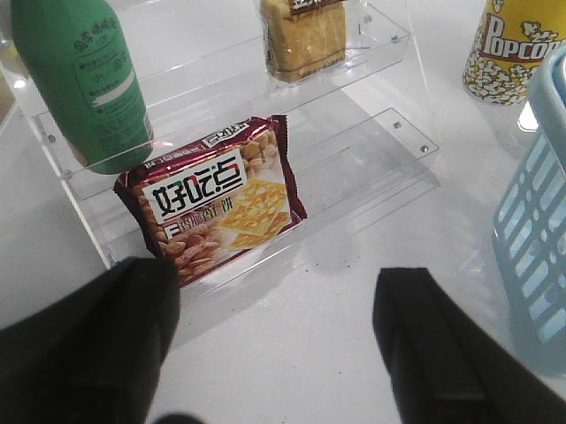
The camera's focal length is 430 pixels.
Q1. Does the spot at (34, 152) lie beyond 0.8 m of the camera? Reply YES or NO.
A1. NO

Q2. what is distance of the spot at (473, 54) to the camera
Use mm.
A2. 548 mm

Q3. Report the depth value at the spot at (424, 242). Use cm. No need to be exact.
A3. 44 cm

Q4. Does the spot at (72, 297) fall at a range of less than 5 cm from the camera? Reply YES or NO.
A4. NO

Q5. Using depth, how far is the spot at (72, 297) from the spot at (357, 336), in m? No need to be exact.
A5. 0.33 m

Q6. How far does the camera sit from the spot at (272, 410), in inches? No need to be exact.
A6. 14 in

